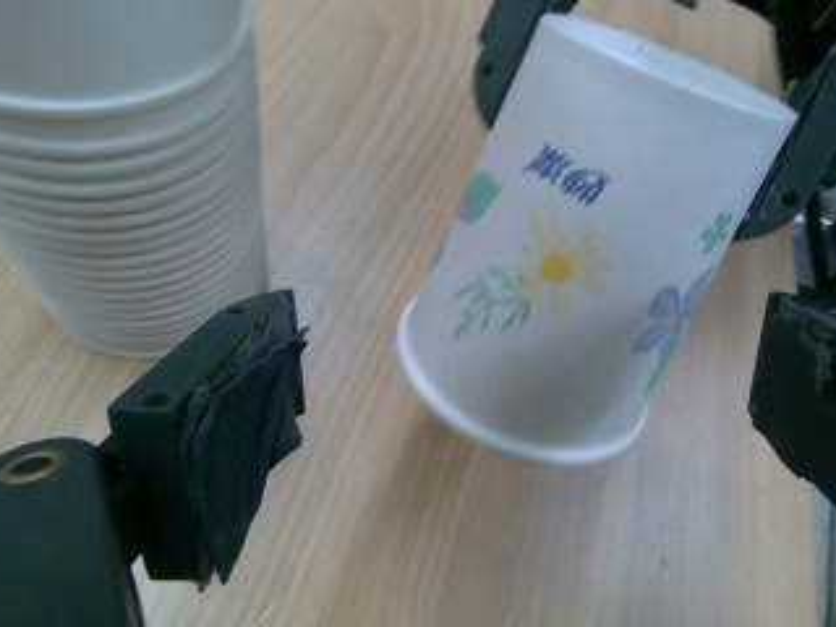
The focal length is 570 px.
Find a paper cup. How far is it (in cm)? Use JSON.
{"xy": [633, 144], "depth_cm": 9.5}
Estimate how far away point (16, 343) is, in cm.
17.7
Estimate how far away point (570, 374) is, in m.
0.11
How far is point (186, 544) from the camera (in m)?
0.07
